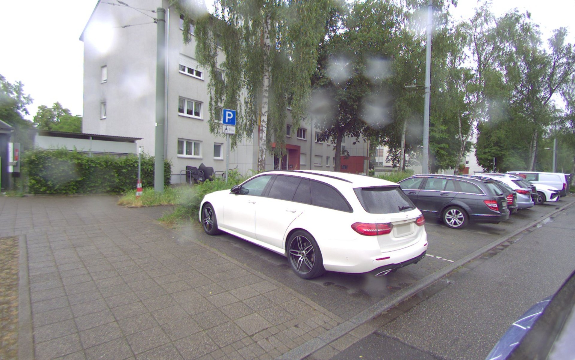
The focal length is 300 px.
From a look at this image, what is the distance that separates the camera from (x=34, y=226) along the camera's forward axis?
634 cm

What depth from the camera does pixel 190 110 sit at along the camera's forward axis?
2254 centimetres

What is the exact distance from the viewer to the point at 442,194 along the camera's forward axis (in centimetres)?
858

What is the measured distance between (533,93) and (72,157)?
122 feet

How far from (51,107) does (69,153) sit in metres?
70.7

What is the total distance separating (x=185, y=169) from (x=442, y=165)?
43.2 metres

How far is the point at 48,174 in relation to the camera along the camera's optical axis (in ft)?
35.7

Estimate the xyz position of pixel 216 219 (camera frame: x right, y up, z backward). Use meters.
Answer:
(-1.39, -0.85, -6.19)

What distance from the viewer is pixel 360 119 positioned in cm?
2317

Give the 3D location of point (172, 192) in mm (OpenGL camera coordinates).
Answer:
(-3994, -558, -10641)

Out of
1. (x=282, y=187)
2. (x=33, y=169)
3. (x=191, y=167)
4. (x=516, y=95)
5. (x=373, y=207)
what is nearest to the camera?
(x=373, y=207)

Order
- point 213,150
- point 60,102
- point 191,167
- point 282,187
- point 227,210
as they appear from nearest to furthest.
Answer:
point 282,187, point 227,210, point 191,167, point 213,150, point 60,102

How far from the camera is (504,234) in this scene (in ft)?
25.1

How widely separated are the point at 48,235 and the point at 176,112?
1458 cm

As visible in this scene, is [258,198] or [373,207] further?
[258,198]

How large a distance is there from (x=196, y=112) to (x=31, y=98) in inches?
2234

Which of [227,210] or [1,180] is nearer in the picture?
[227,210]

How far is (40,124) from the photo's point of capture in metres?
65.2

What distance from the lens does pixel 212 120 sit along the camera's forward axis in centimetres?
1205

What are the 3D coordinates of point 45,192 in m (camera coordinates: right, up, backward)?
(-8.72, -0.56, -10.89)

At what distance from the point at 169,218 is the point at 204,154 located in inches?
568

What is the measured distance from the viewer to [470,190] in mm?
8630

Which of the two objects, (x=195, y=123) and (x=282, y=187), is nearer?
(x=282, y=187)
